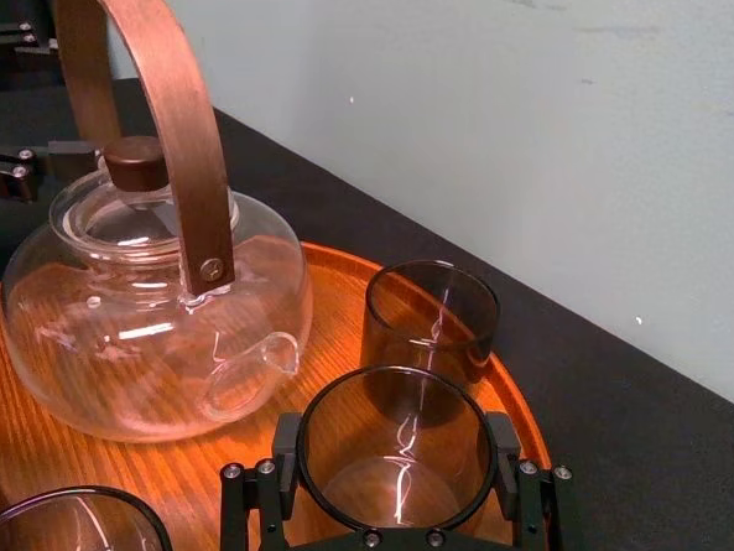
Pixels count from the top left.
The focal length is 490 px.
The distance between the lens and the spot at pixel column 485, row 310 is 24.5 cm.
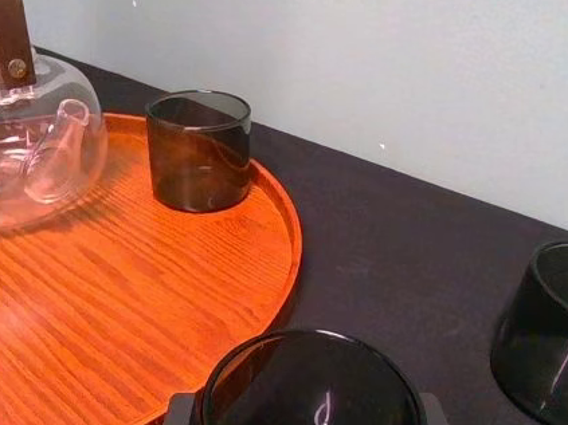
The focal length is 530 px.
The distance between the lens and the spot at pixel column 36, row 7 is 66.2 cm.
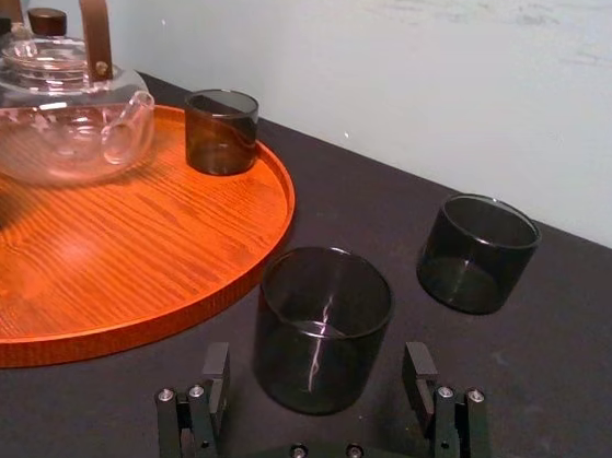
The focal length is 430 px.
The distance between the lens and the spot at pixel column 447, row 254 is 29.0 cm.
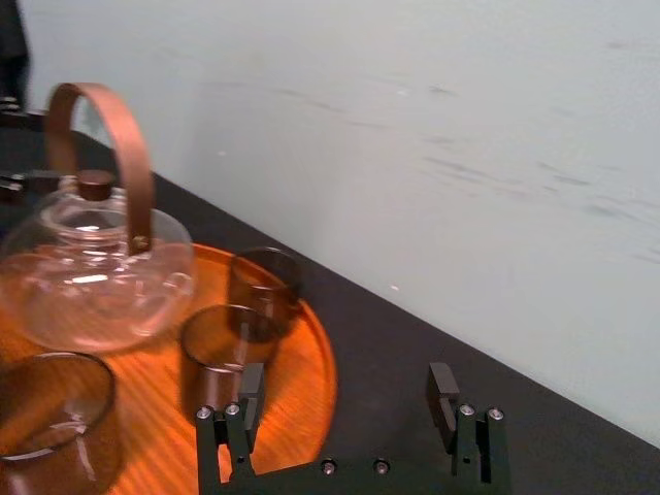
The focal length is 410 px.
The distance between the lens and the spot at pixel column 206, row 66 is 54.4 cm.
